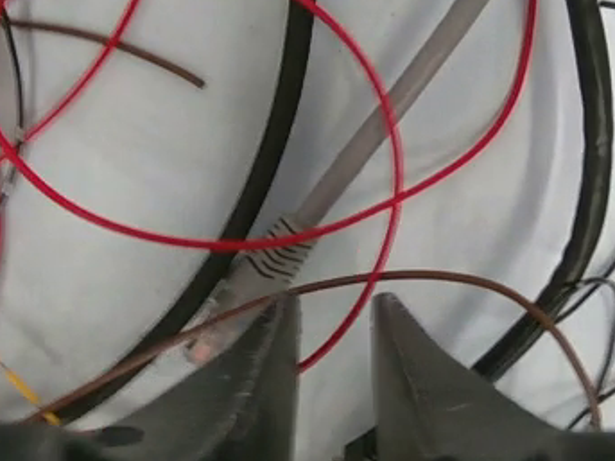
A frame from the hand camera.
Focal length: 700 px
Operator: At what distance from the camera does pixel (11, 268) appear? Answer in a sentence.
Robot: The z-distance from the camera to pixel (11, 268) is 175mm.
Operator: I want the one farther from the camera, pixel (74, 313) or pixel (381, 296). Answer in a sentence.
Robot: In this photo, of pixel (74, 313) and pixel (381, 296), the more distant one is pixel (74, 313).
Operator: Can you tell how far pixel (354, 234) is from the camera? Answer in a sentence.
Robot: Pixel (354, 234) sits 172mm from the camera.
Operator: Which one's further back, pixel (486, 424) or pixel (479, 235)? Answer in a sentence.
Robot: Depth comparison of pixel (486, 424) and pixel (479, 235): the farther is pixel (479, 235).
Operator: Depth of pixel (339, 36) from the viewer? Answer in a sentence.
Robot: Seen from the camera, pixel (339, 36) lies at a depth of 152mm.
